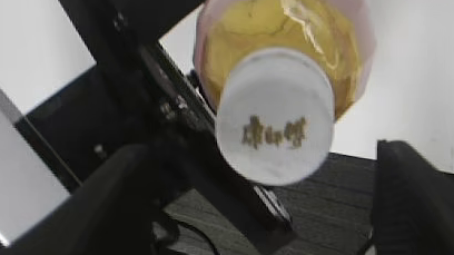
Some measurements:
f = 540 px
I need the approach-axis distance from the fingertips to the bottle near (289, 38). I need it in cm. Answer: 4.0cm
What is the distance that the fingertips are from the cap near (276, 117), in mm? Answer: 16mm
